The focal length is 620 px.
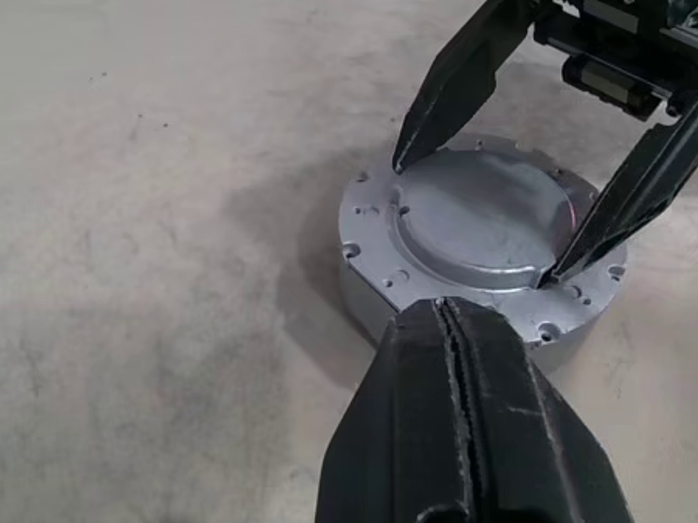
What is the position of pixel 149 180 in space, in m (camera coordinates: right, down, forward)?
(-0.079, -0.032, 0.248)

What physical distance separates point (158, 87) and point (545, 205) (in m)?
0.190

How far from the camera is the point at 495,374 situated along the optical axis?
7.0 centimetres

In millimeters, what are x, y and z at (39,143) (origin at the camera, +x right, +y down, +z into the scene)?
(-128, -49, 261)

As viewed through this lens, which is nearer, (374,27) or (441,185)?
(441,185)

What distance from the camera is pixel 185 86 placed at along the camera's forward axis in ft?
0.953

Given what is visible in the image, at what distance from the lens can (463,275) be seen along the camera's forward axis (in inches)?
6.87

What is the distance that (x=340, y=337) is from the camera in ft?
0.656

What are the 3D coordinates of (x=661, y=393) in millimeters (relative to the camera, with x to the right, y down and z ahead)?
(97, 41, 185)

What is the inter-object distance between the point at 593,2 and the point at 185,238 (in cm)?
15.6

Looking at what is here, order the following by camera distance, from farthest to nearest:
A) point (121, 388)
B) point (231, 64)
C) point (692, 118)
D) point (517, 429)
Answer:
point (231, 64) → point (121, 388) → point (692, 118) → point (517, 429)

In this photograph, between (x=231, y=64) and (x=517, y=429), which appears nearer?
(x=517, y=429)

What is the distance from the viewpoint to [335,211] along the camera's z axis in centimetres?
23.7

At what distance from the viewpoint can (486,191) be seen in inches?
7.59

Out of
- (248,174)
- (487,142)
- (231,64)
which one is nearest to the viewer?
(487,142)

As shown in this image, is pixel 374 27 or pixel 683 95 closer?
pixel 683 95

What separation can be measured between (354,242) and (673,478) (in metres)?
0.114

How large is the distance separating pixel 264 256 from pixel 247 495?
0.086 meters

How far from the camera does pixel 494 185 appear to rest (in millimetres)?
194

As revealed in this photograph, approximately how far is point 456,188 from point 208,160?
11.2cm

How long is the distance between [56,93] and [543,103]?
0.225 meters

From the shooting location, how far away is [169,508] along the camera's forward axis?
163mm

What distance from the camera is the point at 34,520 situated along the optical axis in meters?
0.161
